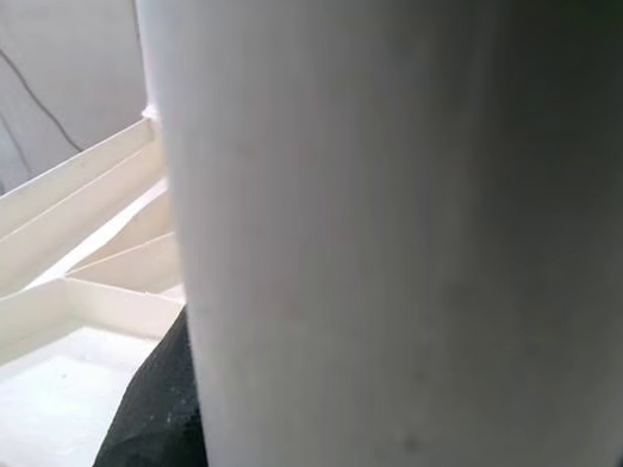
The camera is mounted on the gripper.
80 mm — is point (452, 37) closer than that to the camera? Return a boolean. true
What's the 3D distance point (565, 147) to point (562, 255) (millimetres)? approx. 12 mm
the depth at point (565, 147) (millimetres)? approx. 46 mm
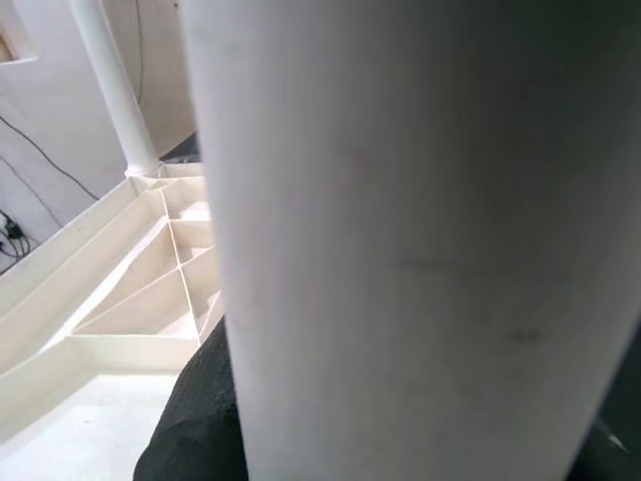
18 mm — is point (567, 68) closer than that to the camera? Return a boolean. false
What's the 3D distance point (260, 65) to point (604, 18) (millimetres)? approx. 33 mm
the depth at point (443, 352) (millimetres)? approx. 51 mm
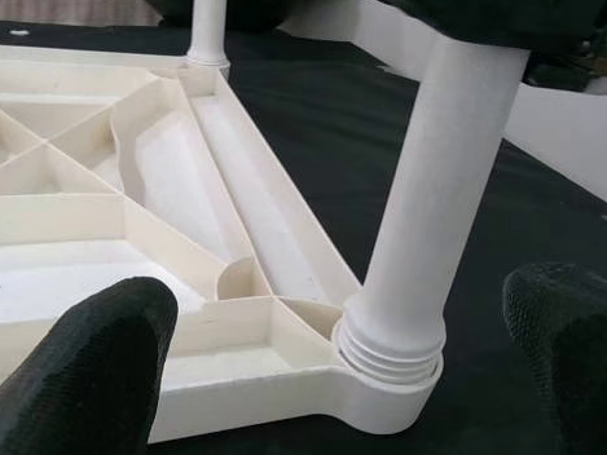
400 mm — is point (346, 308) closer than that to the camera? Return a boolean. true
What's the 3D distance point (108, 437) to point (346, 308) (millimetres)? approx. 202 mm
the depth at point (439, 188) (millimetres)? approx. 215 mm
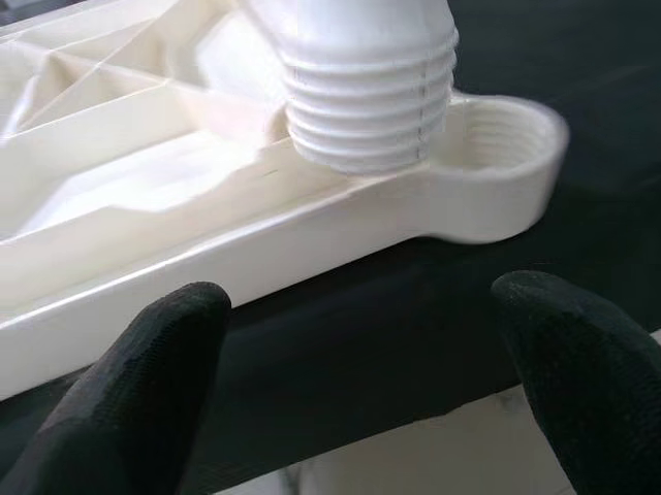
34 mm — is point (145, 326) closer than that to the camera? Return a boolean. false
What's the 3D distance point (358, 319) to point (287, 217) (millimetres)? approx. 60 mm
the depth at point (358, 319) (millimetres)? approx. 189 mm
